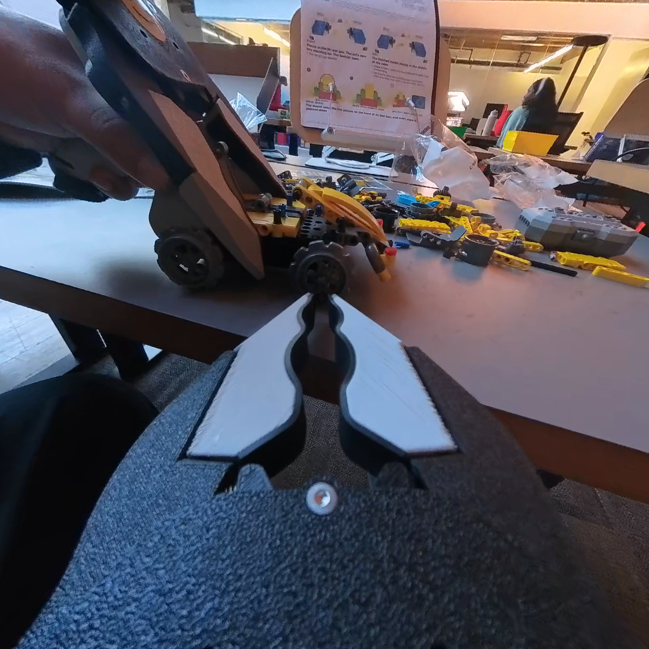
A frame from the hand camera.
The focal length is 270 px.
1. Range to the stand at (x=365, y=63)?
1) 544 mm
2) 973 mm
1
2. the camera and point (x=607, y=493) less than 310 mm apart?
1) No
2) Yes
1
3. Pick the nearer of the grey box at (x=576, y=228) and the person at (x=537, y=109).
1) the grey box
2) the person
1
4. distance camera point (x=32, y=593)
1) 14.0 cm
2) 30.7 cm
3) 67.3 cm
1
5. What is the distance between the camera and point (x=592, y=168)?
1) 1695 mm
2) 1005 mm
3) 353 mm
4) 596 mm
4
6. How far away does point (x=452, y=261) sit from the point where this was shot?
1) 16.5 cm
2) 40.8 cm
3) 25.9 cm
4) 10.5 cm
3
